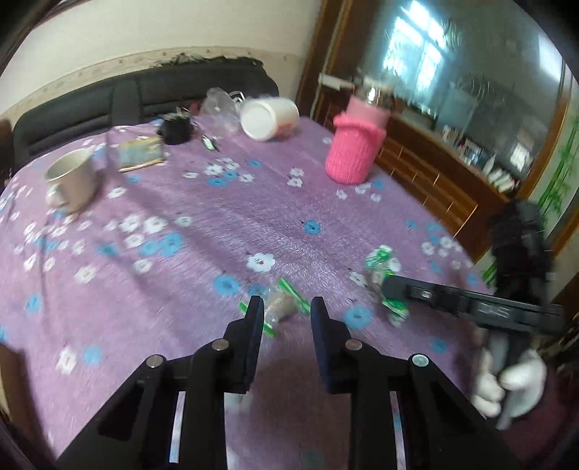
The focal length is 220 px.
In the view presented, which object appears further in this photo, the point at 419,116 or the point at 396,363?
the point at 419,116

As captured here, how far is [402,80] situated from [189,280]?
4.493 feet

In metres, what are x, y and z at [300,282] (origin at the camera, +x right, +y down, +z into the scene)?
(0.014, 0.037, 0.213)

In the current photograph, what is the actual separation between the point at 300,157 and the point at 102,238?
345 millimetres

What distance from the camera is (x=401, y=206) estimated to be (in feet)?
1.142

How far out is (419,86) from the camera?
207.2cm

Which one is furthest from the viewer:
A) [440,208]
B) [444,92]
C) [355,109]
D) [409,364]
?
[444,92]

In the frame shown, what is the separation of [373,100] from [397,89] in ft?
3.365

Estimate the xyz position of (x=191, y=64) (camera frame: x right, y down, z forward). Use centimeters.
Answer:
(-56.7, -106.8, 90.7)

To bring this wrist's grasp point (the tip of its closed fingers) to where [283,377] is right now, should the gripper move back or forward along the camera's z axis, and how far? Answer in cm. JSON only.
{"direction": "forward", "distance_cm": 2.0}

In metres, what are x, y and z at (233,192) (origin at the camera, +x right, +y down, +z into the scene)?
(-0.070, -0.069, 0.285)

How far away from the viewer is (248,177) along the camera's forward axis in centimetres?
31.6

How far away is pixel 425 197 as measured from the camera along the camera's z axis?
792 mm

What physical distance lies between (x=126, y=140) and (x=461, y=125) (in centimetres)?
343.2

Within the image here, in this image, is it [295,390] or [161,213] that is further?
[161,213]

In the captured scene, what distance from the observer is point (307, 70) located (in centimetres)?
117.1

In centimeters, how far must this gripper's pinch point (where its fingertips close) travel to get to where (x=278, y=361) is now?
6.4

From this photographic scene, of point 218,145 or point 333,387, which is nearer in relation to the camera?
point 333,387

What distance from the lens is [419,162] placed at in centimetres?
76.4

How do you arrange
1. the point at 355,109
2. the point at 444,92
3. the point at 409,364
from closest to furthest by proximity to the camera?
the point at 409,364, the point at 355,109, the point at 444,92

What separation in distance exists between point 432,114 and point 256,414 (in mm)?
3437

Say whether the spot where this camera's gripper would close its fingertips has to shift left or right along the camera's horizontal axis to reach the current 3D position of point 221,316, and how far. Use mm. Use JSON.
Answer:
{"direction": "left", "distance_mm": 54}

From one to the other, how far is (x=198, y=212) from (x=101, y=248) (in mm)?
125

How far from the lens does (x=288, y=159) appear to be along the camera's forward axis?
0.377 m

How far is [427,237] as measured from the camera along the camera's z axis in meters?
0.308

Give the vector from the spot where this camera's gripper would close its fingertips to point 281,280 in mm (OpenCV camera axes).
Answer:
(-5, -1, 79)

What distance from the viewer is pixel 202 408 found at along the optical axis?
0.156 feet
